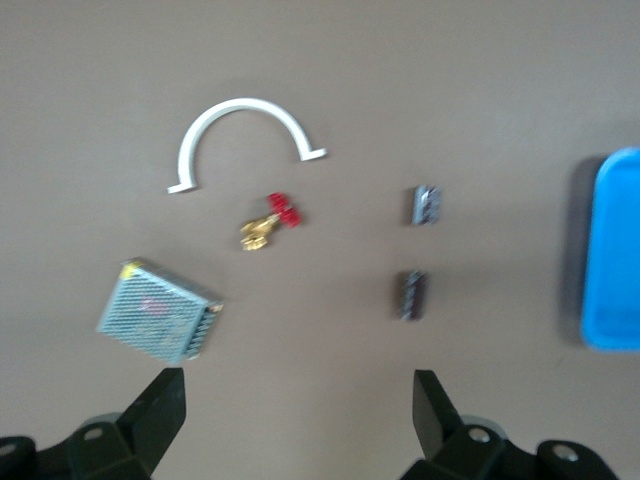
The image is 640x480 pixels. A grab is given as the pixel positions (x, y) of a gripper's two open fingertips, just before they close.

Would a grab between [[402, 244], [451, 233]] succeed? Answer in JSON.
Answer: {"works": false, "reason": "misses"}

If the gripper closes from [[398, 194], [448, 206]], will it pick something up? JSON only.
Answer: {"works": true}

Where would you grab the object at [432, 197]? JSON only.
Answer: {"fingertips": [[404, 202], [440, 207]]}

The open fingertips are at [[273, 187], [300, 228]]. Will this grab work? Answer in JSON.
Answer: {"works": true}

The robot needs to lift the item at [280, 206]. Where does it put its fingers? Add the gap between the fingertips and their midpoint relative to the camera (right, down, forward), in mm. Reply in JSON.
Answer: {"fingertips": [[273, 218], [296, 200]], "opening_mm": 37, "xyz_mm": [-49, -45, 496]}

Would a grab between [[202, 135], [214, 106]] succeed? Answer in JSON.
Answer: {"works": false, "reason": "too_narrow"}

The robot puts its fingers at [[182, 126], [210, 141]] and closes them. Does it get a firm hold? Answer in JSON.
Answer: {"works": true}

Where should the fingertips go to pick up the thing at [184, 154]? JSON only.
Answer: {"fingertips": [[229, 94], [235, 118]]}

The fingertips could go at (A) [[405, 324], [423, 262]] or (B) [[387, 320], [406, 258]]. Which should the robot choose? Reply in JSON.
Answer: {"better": "A", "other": "slips"}

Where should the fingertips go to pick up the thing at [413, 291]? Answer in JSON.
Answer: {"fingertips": [[394, 291], [429, 295]]}

